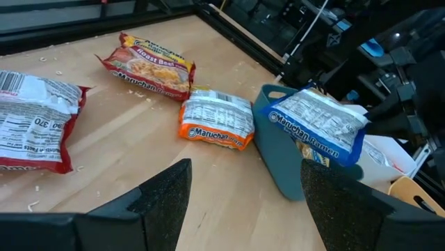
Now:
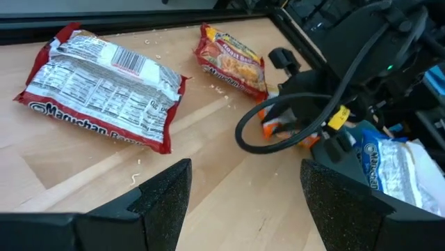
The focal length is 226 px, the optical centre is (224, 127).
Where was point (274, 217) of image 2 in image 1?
[215, 210]
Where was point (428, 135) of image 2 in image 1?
[372, 94]
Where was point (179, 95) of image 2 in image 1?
[77, 107]
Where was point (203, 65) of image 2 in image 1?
[111, 71]
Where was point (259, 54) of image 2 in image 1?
[185, 50]
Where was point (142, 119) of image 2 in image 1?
[25, 141]
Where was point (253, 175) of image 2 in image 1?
hidden
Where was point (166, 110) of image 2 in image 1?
[60, 126]
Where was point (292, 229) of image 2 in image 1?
[238, 216]
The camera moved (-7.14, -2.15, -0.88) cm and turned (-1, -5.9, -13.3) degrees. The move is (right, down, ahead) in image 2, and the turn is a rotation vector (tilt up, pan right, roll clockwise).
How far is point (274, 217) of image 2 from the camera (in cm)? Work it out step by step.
Match in image 1: (215, 210)
Lens distortion: small
Without the rotation = (215, 210) rotated by (1, 5.9, 13.3) degrees = (220, 204)
Parallax in x = 220 - 274 = -54 px
Pixels from centre = 220 - 224 = -4 px
Depth = (focal length × move right - pixels from centre × move ahead) / parallax = (226 × (-7.14) - (-4) × (-0.88)) / (-54) = (-1613.64 - 3.52) / (-54) = -1617.16 / (-54) = 29.9 cm
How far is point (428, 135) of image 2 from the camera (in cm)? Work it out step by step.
Match in image 1: (372, 94)
Lens distortion: small
Without the rotation = (372, 94) rotated by (1, 5.9, 13.3) degrees = (412, 128)
Parallax in x = 412 - 428 = -16 px
Pixels from centre = 412 - 224 = 188 px
Depth = (focal length × move right - pixels from centre × move ahead) / parallax = (226 × (-7.14) - 188 × (-0.88)) / (-16) = (-1613.64 - (-165.44)) / (-16) = -1448.2 / (-16) = 90.5 cm
